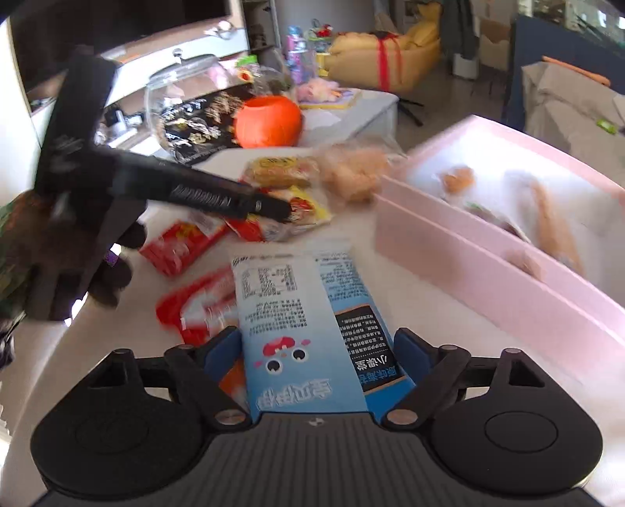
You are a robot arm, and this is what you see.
Looking at the spot at 189,301 and the spot at 95,186, what sits nearer the lens is the spot at 95,186.
Checking the spot at 331,486 against the spot at 172,115, the farther from the camera turns out to be the spot at 172,115.
The estimated depth of the spot at 415,40 from the camera is 126 centimeters.
The distance between the lens and the spot at 227,478 is 4 centimeters.
The estimated distance from the spot at 331,486 to the spot at 415,40 is 191 centimeters.
